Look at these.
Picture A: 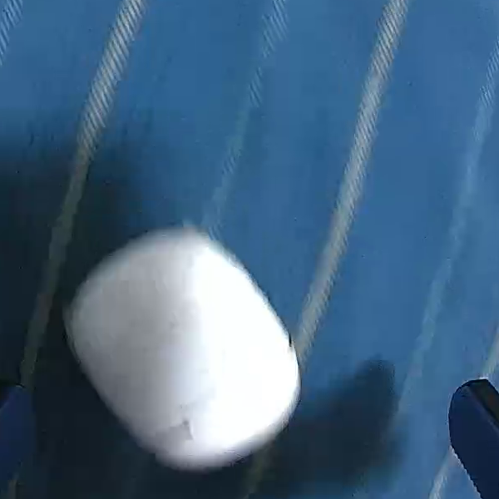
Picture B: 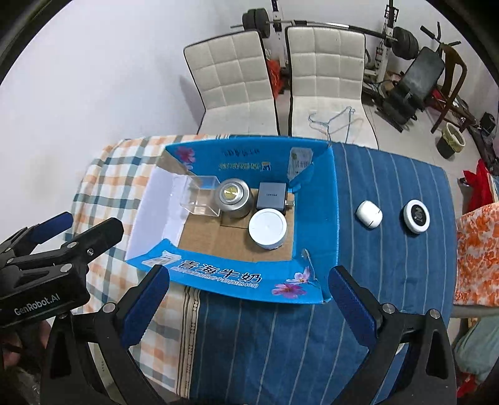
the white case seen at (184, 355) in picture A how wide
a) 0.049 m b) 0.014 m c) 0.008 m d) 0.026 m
a
